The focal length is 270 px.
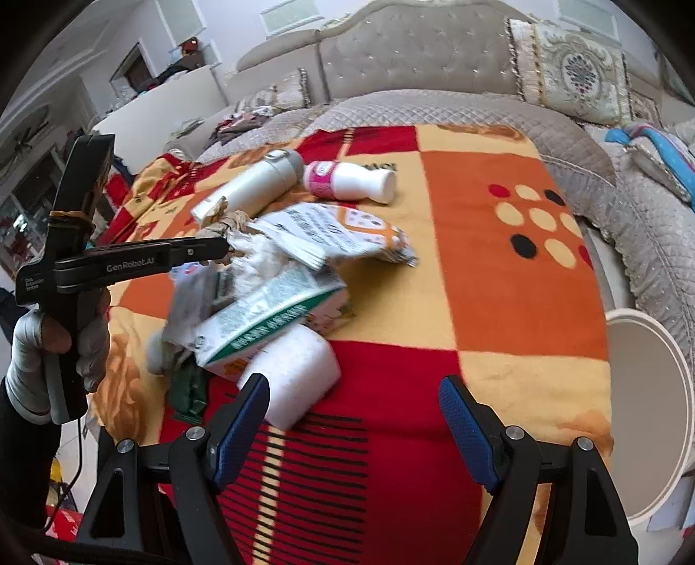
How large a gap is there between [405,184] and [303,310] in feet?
0.75

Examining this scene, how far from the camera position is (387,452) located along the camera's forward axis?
5.86 inches

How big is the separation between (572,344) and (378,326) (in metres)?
0.16

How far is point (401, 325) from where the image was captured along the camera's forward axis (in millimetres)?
198

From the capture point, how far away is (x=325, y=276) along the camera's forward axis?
17.9 cm

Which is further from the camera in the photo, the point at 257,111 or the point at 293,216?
the point at 257,111

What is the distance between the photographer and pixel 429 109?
0.80 metres

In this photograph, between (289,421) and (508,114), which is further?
(508,114)

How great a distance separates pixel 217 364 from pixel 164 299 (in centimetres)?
21.9

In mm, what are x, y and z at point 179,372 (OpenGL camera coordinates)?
(-152, -57, -200)

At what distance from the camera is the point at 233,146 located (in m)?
1.12

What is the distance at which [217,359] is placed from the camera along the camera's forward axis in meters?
0.17

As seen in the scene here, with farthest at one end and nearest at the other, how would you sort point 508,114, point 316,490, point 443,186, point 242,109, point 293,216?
1. point 242,109
2. point 508,114
3. point 443,186
4. point 293,216
5. point 316,490

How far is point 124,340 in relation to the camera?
28.6 centimetres

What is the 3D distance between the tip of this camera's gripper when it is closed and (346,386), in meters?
0.06

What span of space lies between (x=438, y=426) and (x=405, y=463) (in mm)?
31

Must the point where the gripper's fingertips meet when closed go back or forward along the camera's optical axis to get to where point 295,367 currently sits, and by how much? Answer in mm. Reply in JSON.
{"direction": "forward", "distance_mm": 20}

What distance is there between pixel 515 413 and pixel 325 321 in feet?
0.48

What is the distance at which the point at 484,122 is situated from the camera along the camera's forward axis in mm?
704

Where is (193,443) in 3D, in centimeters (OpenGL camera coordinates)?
(-5.0, -4.3, -6.7)

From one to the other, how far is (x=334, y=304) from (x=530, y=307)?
15.3 centimetres

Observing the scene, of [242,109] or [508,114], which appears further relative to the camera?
[242,109]

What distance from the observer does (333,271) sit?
180mm

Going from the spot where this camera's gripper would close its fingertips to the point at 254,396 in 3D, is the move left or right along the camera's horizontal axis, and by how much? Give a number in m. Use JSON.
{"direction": "left", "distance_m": 0.039}

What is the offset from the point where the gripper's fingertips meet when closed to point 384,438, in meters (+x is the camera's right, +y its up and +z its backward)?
(0.021, -0.045, -0.025)

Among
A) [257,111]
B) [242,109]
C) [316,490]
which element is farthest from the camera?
[242,109]

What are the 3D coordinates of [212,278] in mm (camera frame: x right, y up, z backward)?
(-127, 28, -223)
